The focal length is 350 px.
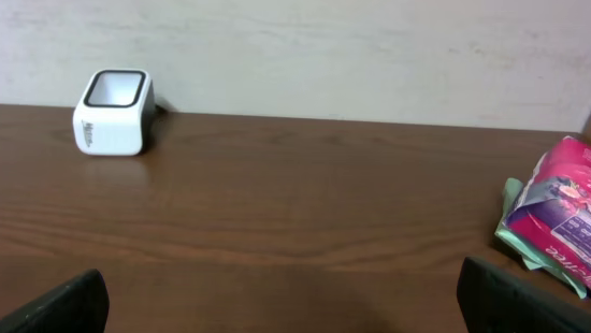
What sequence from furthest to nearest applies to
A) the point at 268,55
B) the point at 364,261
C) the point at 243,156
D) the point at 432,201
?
the point at 268,55 > the point at 243,156 > the point at 432,201 > the point at 364,261

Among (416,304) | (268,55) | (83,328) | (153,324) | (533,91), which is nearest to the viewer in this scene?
(83,328)

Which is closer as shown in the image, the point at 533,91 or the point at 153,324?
the point at 153,324

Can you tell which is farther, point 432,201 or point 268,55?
point 268,55

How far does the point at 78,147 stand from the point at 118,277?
264 mm

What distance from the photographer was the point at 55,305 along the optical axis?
0.070 m

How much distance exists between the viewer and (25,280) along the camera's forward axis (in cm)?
27.8

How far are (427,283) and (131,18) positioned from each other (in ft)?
1.697

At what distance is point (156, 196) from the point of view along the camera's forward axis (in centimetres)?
39.3

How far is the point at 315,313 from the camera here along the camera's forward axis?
0.922 feet

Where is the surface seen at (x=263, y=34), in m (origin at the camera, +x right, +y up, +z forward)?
(-0.049, 0.199, 0.524)

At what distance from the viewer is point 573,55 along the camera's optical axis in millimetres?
576

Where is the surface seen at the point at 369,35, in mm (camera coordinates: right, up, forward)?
(111, 198, 537)

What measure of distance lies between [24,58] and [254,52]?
36.7 cm

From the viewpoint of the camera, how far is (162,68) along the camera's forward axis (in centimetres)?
54.0

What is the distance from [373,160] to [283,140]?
13.8cm

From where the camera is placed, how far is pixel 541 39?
56.0 cm

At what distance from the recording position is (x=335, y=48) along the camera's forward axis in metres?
0.544

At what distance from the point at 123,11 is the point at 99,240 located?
1.145 ft

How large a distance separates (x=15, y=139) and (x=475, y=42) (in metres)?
0.703

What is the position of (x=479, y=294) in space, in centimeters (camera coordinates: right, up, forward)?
(4.5, -3.2, 8.8)

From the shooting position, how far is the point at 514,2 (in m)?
0.529
